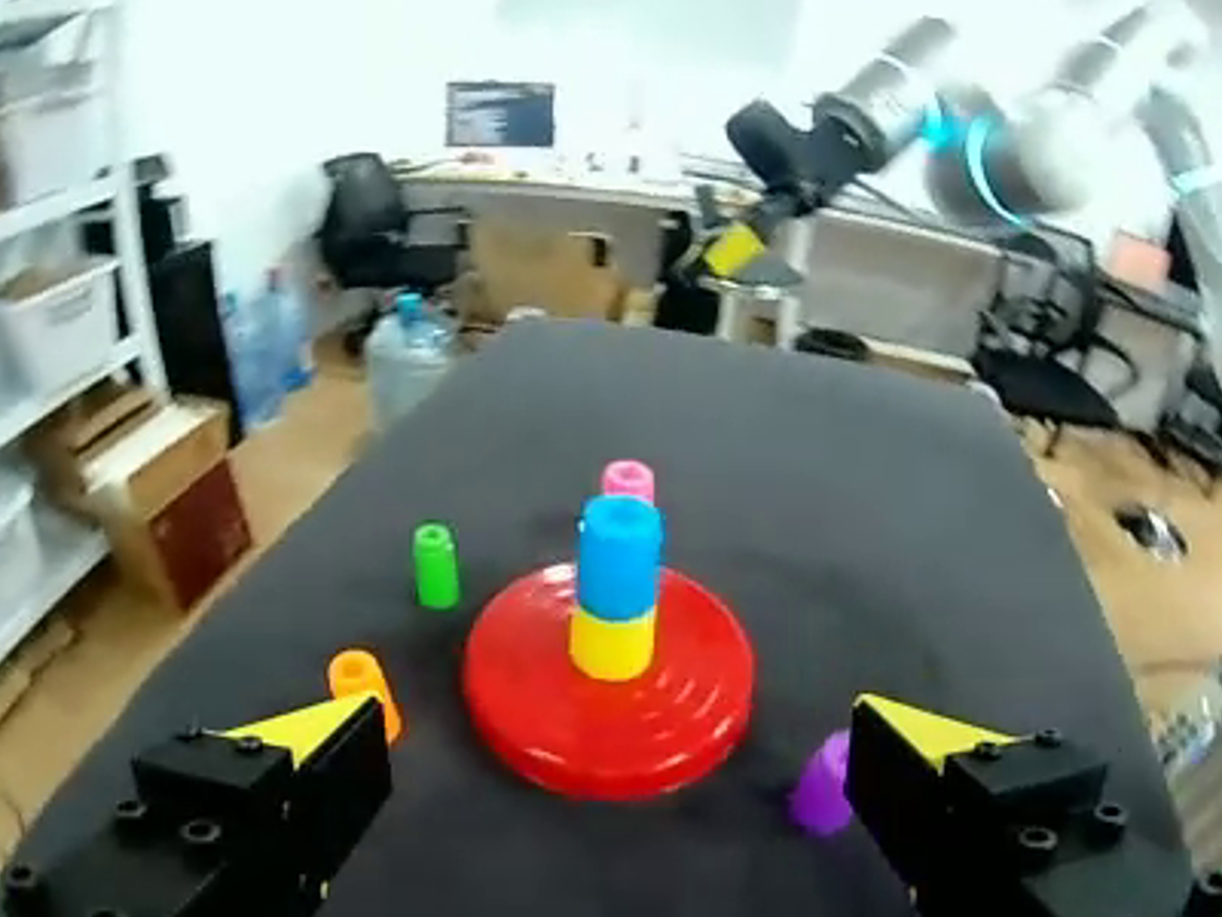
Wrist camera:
Prompt: Filling the blank in 'the purple cylinder located at (x=823, y=811) is to the ___ of the yellow cylinder located at (x=612, y=649)', which word makes it false, right or left?
Response: Left

Prompt: If objects are stored in an array ordered by image column, with index 0 at the left, which gets index 0: the blue cylinder located at (x=618, y=548) or the purple cylinder located at (x=823, y=811)?
Response: The blue cylinder

